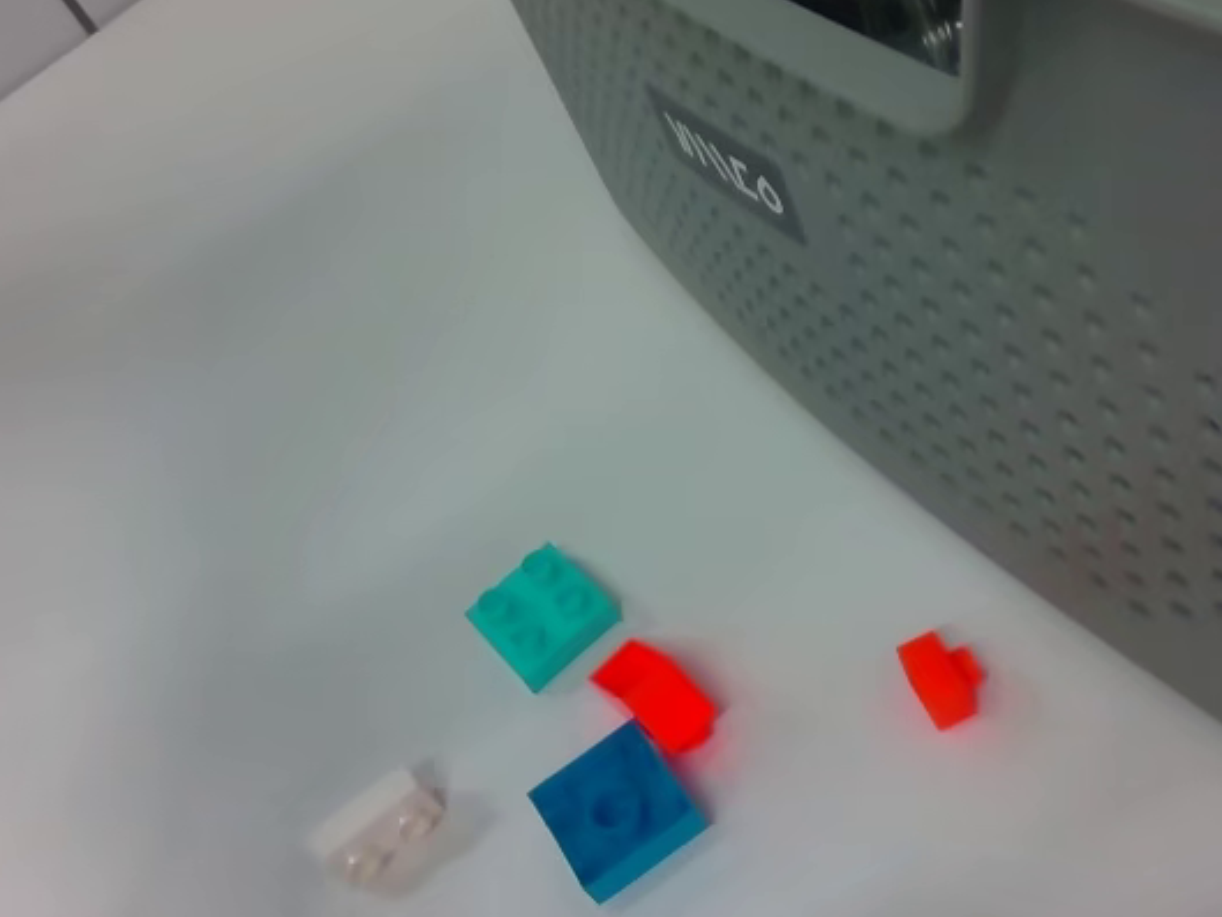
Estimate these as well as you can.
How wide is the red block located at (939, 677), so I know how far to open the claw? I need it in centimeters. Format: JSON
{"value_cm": 1.6}
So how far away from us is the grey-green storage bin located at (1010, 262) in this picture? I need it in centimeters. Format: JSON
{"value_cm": 22.3}
